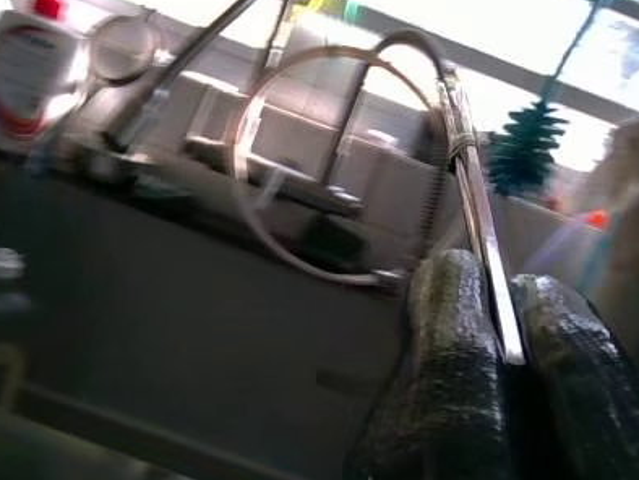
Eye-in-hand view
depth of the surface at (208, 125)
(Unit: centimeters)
I'd say 68.3 centimeters.
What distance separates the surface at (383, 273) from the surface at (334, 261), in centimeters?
Best guess: 5.1 centimeters.
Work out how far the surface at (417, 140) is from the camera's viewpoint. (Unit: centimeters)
Close to 70.2 centimeters.
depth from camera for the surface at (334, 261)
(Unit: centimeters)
Estimated at 65.4 centimeters.
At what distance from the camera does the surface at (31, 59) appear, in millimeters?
I'd estimate 658 millimeters.
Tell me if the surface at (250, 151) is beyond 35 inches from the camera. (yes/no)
no
